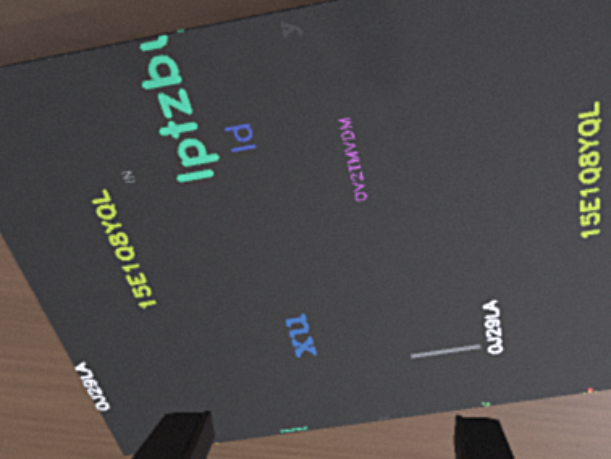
How far laterally do the gripper fingers have to travel to be aligned with point x=430, y=107?
2.0 centimetres right
How far must you still advance to be level with the book?
A: 5.0 centimetres
B: 8.3 centimetres
B
Would a 3.9 centimetres advance of the TCP along its approach vector fall short of point x=430, y=107?
A: Yes
B: No
A
